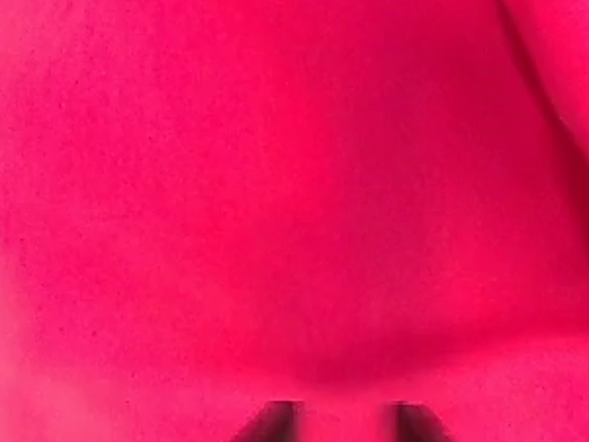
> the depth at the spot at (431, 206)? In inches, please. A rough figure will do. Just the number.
6
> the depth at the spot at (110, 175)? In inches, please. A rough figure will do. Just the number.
5
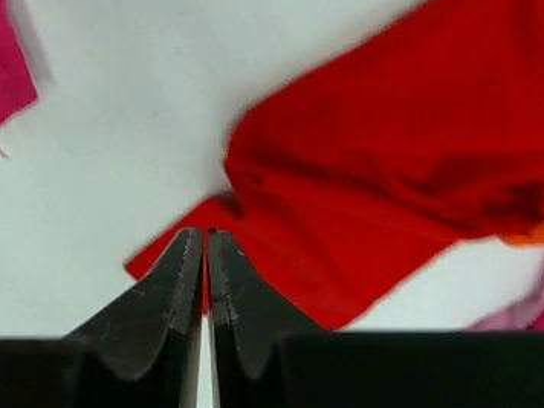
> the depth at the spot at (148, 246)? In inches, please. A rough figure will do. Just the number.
12
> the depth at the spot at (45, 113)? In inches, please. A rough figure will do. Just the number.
9
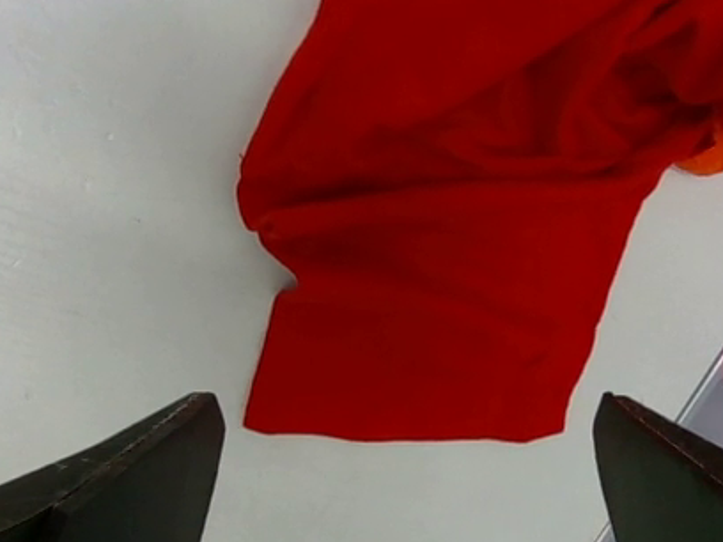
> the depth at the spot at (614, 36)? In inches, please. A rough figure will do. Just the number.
9
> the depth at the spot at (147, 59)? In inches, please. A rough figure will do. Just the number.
9
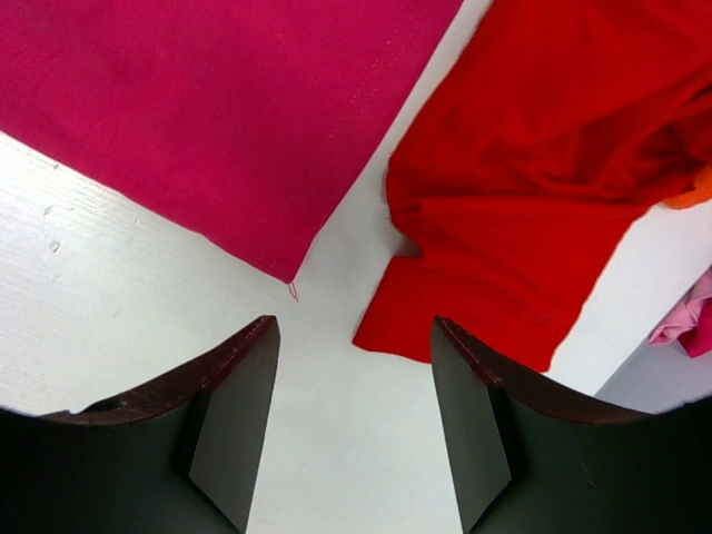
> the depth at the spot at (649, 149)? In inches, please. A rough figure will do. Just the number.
10
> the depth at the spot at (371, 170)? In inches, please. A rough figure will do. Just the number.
9
